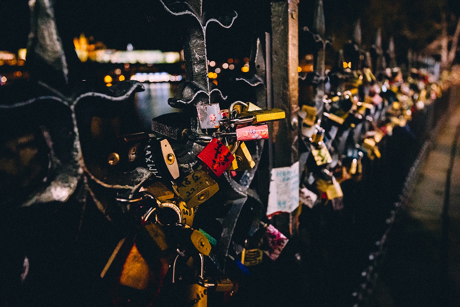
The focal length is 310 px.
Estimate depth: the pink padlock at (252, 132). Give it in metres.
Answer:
0.35
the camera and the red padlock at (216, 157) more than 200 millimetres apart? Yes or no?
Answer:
yes
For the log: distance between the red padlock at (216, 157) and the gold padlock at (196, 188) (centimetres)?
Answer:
4
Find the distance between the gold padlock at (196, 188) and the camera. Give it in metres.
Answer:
0.32
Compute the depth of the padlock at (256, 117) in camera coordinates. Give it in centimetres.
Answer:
34
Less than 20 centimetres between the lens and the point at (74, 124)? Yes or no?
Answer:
no
